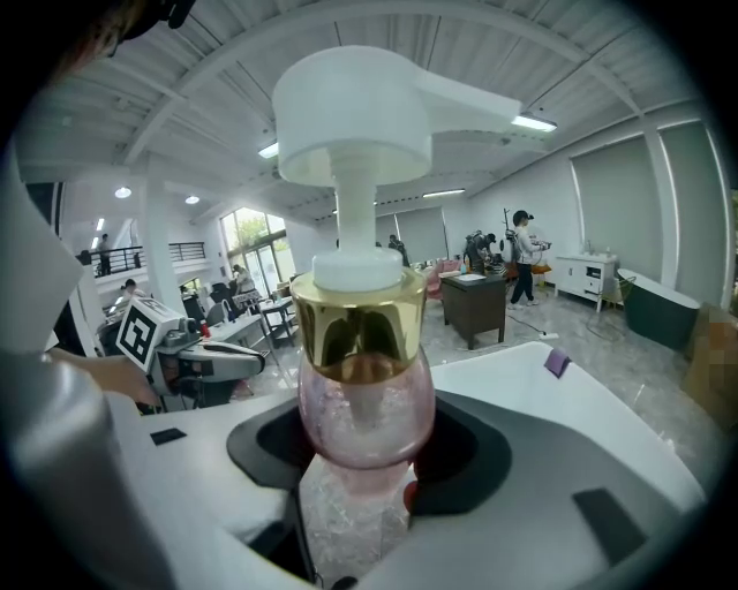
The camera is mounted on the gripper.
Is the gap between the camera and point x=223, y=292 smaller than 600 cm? Yes
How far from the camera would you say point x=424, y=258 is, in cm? It's roughly 602.3 cm from the lens.
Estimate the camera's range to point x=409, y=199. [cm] That's 552.8 cm.
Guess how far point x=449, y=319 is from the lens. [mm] The depth is 2378 mm.
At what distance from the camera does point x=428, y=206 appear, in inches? Around 218.7 in.
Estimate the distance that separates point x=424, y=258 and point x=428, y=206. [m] Estimated: 1.867 m.
